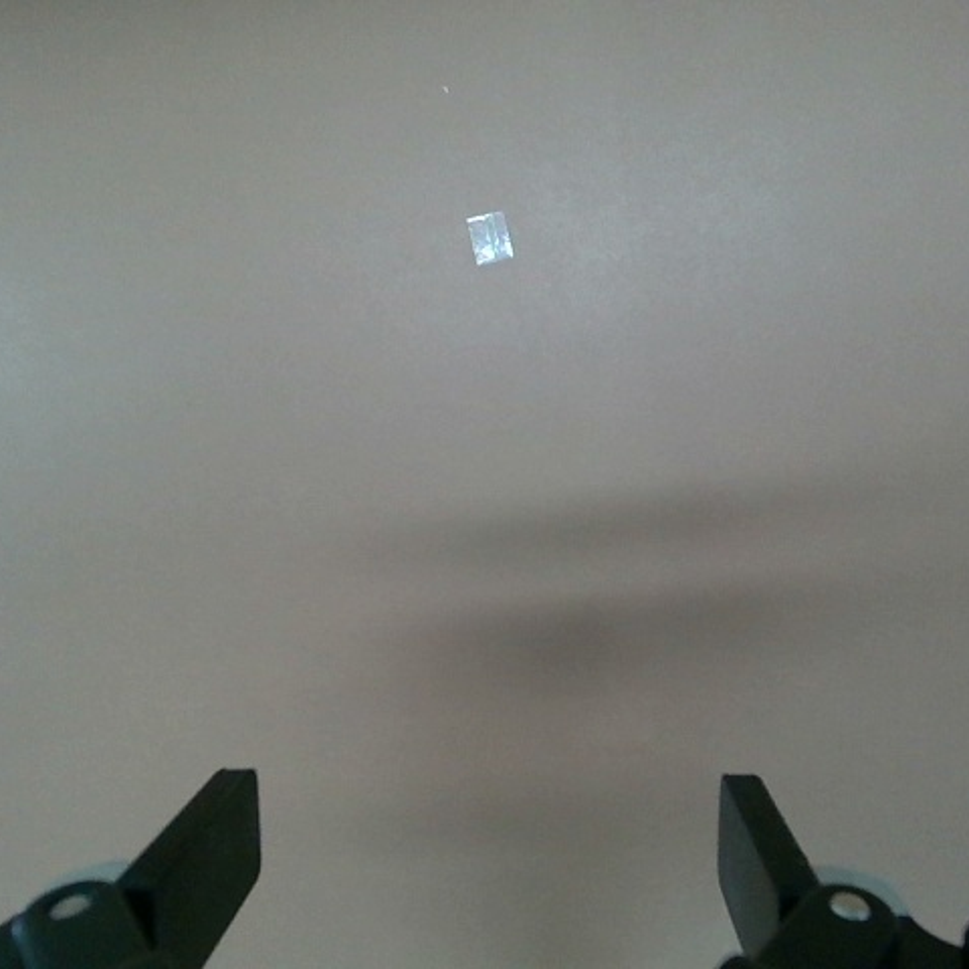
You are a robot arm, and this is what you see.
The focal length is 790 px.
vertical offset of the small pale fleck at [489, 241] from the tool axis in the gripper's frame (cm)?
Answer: up 19.2 centimeters
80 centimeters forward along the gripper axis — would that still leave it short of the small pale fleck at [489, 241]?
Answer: no
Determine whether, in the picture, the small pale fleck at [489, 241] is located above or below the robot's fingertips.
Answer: above
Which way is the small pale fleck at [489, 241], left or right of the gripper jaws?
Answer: left
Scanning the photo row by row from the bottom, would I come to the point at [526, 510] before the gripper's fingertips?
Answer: no
